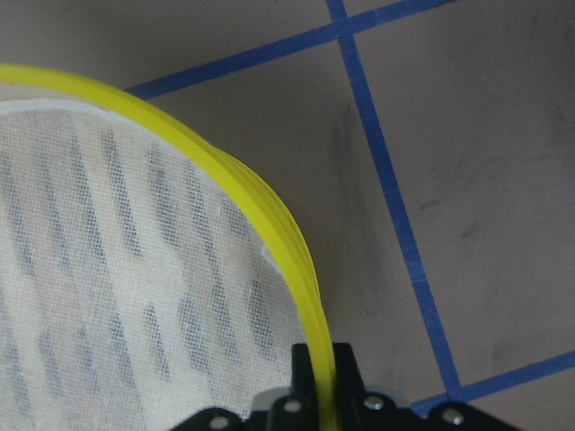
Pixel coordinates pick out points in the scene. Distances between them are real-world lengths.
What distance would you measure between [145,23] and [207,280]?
0.565 feet

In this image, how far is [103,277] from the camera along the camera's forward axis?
168 millimetres

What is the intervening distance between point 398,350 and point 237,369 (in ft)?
0.418

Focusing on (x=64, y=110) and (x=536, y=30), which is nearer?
(x=64, y=110)

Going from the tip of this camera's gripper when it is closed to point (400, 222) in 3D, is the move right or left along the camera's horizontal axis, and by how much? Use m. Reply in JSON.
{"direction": "right", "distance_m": 0.055}

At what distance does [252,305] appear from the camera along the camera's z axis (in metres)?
0.166

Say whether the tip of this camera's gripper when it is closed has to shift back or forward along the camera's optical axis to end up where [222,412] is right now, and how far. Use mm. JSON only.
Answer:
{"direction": "back", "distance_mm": 53}

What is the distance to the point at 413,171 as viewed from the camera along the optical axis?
0.254 metres

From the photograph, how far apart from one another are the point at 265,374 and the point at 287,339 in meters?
0.017

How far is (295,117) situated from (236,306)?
131mm

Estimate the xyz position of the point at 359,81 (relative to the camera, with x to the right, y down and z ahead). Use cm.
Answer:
(4.1, -8.0, 25.2)

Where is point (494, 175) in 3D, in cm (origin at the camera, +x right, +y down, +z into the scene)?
(12.4, -2.3, 25.5)

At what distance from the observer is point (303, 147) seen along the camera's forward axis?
25.3 cm

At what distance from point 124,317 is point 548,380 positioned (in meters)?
0.254

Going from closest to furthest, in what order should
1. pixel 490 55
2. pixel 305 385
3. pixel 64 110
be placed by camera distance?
pixel 305 385 → pixel 64 110 → pixel 490 55

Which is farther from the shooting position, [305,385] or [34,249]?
[34,249]

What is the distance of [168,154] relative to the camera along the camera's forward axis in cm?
16.3

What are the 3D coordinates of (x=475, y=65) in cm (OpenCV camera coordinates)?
(11.2, -9.0, 25.3)

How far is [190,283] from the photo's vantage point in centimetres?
16.8

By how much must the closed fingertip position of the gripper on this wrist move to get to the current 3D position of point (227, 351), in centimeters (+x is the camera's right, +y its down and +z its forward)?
(-3.7, -0.4, 0.8)

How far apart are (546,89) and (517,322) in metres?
0.146

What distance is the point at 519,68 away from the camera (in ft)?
0.831

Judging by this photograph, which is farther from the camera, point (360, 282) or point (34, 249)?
point (360, 282)

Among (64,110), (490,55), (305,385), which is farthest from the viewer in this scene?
(490,55)

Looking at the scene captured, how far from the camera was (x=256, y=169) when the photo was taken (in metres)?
0.253

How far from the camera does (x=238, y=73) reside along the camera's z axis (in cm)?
25.1

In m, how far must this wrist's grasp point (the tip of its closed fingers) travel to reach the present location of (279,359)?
0.017
